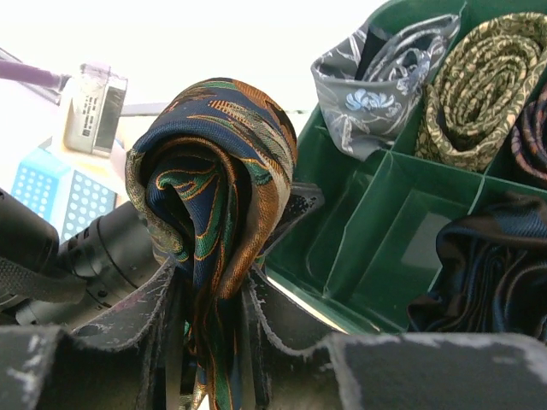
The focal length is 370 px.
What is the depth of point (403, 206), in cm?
27.6
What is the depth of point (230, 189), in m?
0.10
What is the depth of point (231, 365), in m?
0.11
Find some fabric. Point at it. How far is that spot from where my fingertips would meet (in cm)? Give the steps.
Where the fingertips would meet: pixel (211, 258), depth ≈ 14.9 cm
Fabric: pixel (484, 83), depth ≈ 21.5 cm
Ahead = object depth - fingertip depth = 21.5 - 14.9 = 6.6 cm
Right of the fingertips ≈ 15.8 cm
Down from the fingertips ≈ -9.3 cm
Total distance = √(ahead² + right² + down²) = √(6.6² + 15.8² + (-9.3)²) = 19.5 cm
